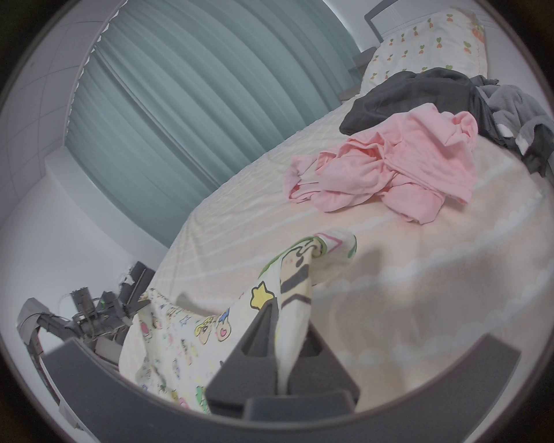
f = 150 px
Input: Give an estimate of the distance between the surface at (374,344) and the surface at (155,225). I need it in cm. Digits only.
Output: 251.0
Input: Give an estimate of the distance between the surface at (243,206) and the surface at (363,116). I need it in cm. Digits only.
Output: 44.2
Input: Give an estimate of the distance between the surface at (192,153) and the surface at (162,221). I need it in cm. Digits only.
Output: 114.8
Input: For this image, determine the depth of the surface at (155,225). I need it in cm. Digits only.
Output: 179.8
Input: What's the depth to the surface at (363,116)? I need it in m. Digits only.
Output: 0.207
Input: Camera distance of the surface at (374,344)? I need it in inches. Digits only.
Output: 3.7
